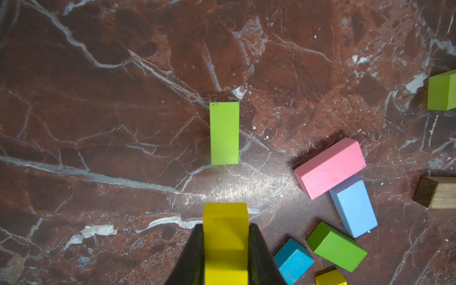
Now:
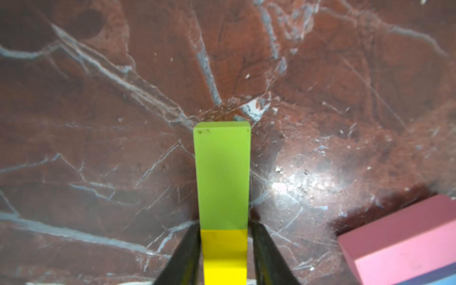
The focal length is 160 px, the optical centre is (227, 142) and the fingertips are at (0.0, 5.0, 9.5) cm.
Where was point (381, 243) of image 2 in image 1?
[314, 165]
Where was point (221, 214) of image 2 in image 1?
[224, 155]
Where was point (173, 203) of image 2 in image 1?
[193, 154]
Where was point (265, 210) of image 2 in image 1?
[249, 155]
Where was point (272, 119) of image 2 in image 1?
[249, 98]
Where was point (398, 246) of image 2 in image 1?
[322, 165]
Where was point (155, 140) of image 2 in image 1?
[183, 113]
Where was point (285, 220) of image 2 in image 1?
[262, 161]
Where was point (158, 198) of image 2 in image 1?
[183, 151]
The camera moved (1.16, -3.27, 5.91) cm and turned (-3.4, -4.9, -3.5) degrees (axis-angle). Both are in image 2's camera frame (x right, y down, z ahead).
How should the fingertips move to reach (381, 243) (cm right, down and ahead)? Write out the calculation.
Match in image 1: (314, 165)
Lens distortion: small
With the camera's turn undone = (314, 165) rotated by (3.4, 4.9, 3.5) degrees = (330, 162)
Shift in y = 162 - 243 = -81 px
Pixels from centre = 162 - 142 = 20 px
Depth = (focal length · move down - pixels from centre · move ahead) / shift = (160 · (-3.27) - 20 · 5.91) / (-81) = (-523.2 - 118.2) / (-81) = -641.4 / (-81) = 7.9 cm
Right of the camera ≈ 7.7 cm
Down from the camera ≈ 4.7 cm
From the fingertips = (right, down, depth) - fingertips = (7.7, 4.7, 7.9) - (0.0, 5.0, 9.5) = (7.7, -0.3, -1.6) cm
Between the fingers? no
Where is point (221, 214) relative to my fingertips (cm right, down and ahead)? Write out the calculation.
Match in image 1: (224, 155)
Lens distortion: small
With the camera's turn undone = (224, 155) rotated by (3.4, 4.9, 3.5) degrees = (237, 146)
Shift in y = 146 - 214 = -68 px
Pixels from centre = 146 - 142 = 4 px
Depth = (focal length · move down - pixels from centre · move ahead) / shift = (160 · (-3.27) - 4 · 5.91) / (-68) = (-523.2 - 23.64) / (-68) = -546.84 / (-68) = 8.0 cm
Right of the camera ≈ -0.3 cm
Down from the camera ≈ 3.4 cm
From the fingertips = (right, down, depth) - fingertips = (-0.3, 3.4, 8.0) - (0.0, 5.0, 9.5) = (-0.3, -1.6, -1.5) cm
Between the fingers? no
